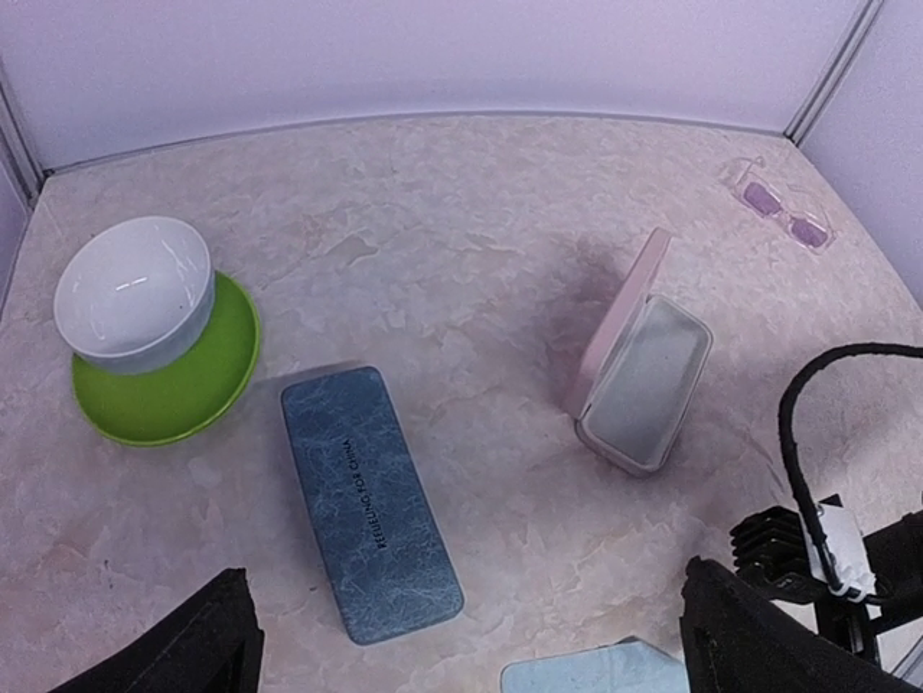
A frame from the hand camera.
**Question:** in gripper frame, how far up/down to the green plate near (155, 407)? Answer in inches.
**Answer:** Down by 3.3in.

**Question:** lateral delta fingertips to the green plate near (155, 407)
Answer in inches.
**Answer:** Left by 8.3in.

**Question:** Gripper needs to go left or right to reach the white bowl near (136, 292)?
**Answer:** Left.

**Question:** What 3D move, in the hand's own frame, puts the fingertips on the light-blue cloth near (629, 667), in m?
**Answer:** Right by 0.105m, down by 0.213m, forward by 0.089m.

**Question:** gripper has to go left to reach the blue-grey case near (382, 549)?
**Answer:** Yes.

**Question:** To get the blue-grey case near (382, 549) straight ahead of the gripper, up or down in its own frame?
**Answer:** Down.

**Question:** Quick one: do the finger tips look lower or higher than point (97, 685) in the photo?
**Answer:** Higher.

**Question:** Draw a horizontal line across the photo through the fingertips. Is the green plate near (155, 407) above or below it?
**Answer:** Above.

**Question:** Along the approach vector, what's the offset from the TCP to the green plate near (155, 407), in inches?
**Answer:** 7.6in.

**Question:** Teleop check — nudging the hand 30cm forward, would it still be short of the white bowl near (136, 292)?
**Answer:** No.

